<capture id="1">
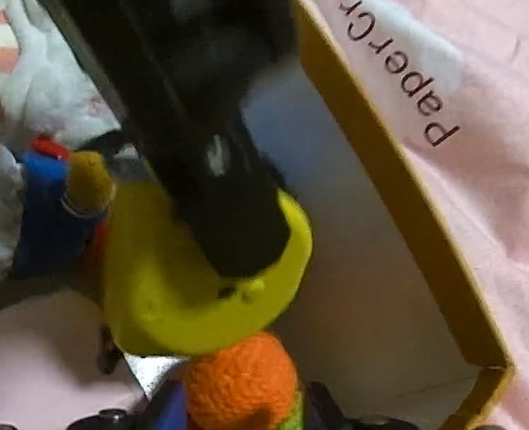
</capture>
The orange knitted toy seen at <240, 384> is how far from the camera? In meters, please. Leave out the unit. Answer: 0.156
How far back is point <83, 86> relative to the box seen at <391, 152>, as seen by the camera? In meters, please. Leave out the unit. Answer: 0.027
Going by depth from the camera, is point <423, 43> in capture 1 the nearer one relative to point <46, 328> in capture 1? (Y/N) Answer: N
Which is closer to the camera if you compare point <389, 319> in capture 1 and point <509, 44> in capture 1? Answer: point <389, 319> in capture 1
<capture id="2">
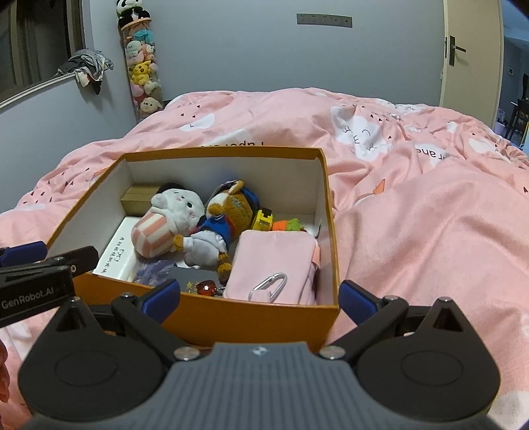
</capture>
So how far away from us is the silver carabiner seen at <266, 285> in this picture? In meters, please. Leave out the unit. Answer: 0.224
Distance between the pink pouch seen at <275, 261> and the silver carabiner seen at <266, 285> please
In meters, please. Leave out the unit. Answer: 0.029
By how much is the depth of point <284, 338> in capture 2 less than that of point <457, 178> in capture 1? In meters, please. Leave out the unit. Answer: 0.152
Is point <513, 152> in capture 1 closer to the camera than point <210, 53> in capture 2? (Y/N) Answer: Y
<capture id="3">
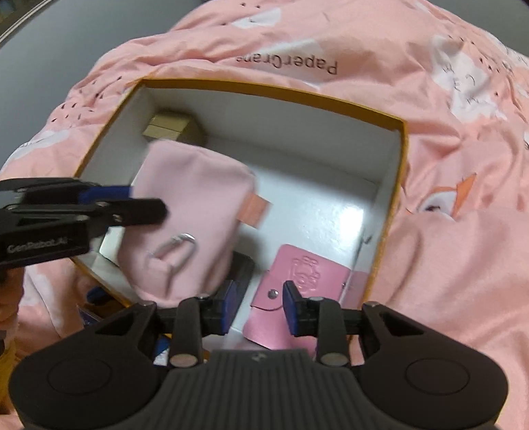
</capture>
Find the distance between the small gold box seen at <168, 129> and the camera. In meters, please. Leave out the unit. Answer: 0.288
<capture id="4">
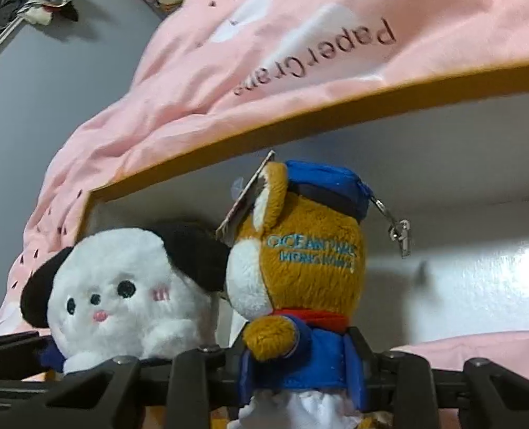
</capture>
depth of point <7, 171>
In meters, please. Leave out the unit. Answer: 1.189
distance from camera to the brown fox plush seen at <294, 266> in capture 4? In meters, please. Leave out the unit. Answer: 0.130
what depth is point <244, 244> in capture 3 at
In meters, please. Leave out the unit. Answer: 0.279
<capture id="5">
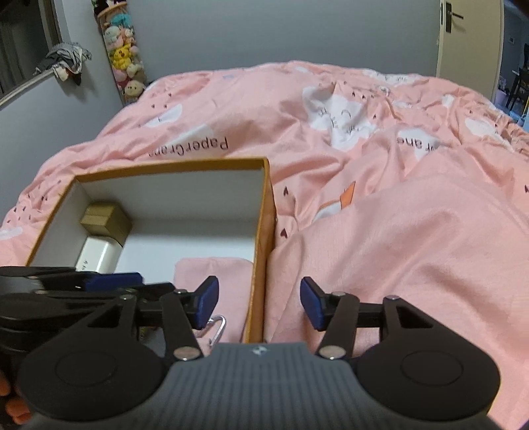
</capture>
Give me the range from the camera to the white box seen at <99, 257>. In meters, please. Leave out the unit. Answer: 0.307
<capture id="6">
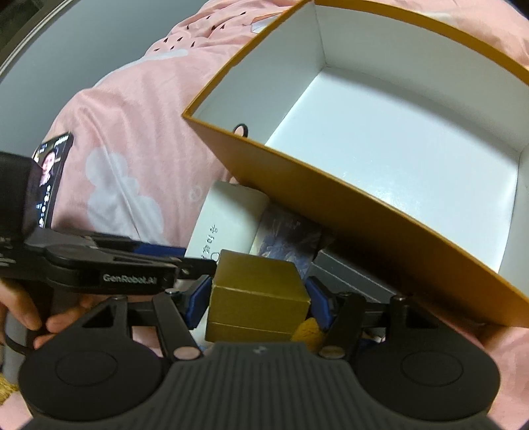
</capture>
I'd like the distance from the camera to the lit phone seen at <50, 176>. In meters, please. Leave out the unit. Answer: 0.205
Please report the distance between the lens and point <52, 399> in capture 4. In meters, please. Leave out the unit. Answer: 0.065
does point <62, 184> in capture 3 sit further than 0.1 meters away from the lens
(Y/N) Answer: Y
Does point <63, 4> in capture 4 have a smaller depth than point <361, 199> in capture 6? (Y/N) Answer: N
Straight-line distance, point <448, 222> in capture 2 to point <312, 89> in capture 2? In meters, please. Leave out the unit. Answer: 0.895
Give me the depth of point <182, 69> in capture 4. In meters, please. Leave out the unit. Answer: 0.452
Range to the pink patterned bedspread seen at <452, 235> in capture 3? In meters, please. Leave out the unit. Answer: 0.164
